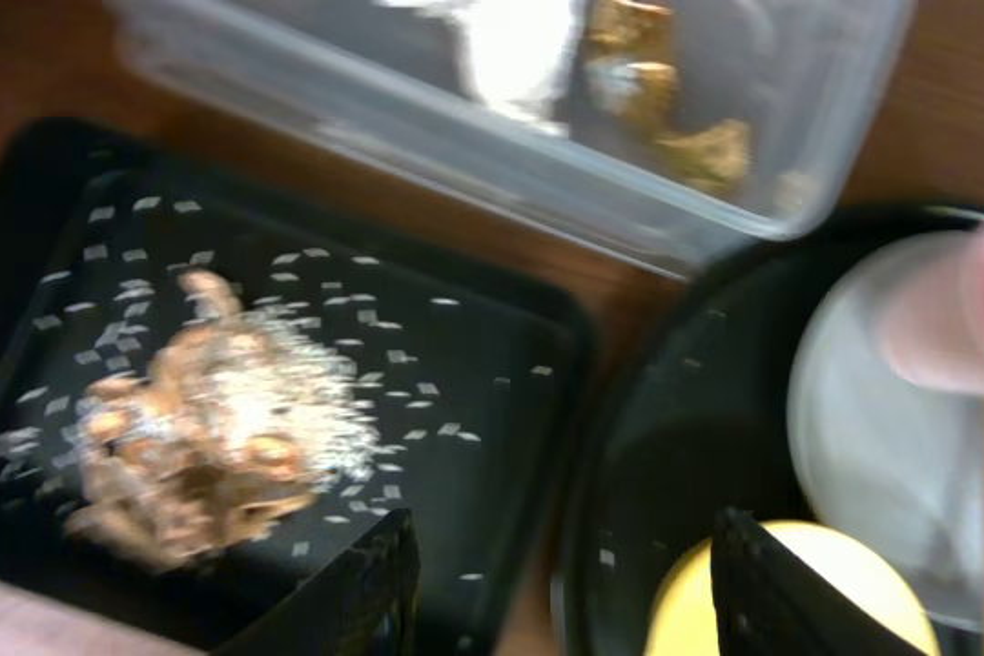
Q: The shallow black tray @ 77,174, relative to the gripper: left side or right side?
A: left
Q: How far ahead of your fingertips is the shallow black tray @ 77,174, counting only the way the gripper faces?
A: 213 mm
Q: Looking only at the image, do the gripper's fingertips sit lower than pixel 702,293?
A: yes
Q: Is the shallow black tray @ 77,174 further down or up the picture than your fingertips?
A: up
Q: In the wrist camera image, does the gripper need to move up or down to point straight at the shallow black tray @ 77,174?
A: up
